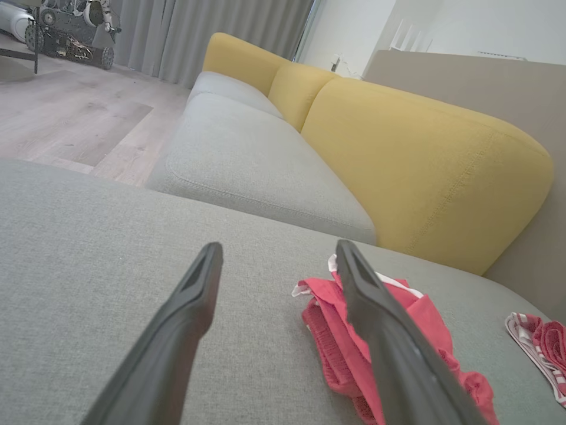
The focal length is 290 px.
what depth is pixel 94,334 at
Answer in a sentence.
Seen from the camera, pixel 94,334 lies at a depth of 7.7in.
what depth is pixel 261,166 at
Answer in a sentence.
Seen from the camera, pixel 261,166 lies at a depth of 28.0in.
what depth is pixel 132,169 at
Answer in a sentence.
Seen from the camera, pixel 132,169 lies at a depth of 48.4in.
